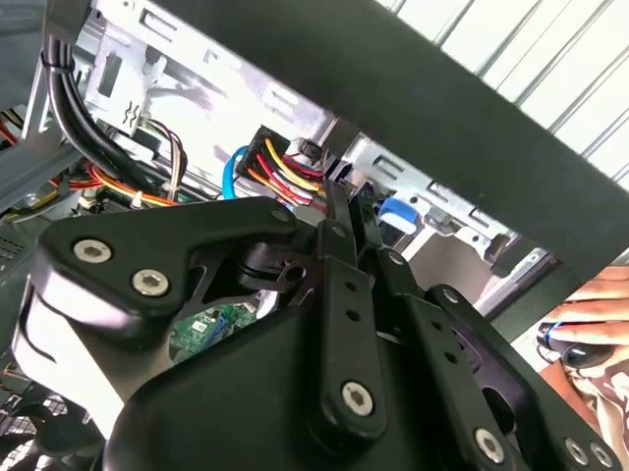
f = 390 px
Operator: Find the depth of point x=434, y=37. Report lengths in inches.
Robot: Approximately 10.9 in
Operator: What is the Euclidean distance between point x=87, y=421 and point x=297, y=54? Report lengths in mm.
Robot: Approximately 381 mm
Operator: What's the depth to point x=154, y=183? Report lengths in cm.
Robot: Approximately 32.9 cm
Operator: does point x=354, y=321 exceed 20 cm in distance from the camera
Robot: No
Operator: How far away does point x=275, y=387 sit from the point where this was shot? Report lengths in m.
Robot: Approximately 0.067 m
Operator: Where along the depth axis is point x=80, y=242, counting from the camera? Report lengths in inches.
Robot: Approximately 2.8 in
